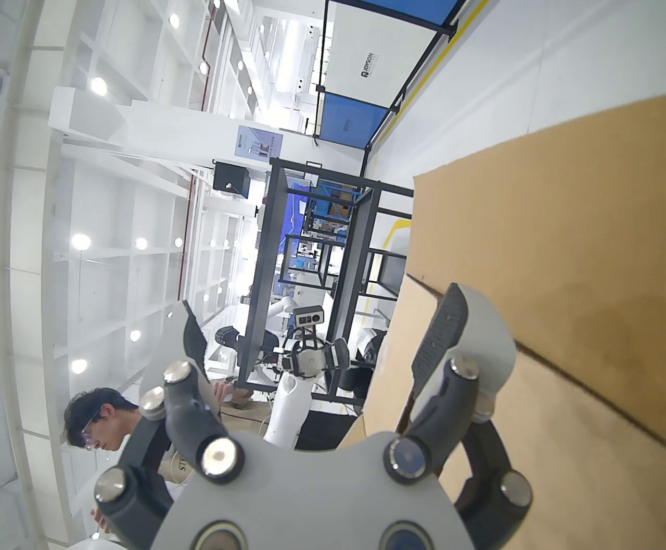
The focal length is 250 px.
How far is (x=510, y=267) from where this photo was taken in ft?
0.461

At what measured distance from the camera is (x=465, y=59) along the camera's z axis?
1767 millimetres

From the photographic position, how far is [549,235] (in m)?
0.118

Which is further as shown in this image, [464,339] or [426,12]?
[426,12]

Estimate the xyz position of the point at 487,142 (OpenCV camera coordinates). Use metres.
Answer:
(0.968, -0.784, 1.386)

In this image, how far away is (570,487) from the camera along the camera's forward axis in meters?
0.099

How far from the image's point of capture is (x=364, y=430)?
1.214 feet

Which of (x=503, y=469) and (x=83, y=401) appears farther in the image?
(x=83, y=401)

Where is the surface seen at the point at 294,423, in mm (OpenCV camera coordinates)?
(-68, 361, 618)

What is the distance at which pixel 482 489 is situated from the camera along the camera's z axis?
68 millimetres

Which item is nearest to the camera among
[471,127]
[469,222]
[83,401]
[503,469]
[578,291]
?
[503,469]

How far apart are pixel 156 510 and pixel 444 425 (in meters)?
0.077

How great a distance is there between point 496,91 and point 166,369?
202.6 cm

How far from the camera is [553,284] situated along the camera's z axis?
12.0 centimetres

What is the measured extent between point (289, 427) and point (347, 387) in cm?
97.6

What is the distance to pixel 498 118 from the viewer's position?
1.317 metres

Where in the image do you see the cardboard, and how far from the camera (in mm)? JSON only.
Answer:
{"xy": [546, 224], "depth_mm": 119}

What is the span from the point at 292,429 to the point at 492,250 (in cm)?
63.8
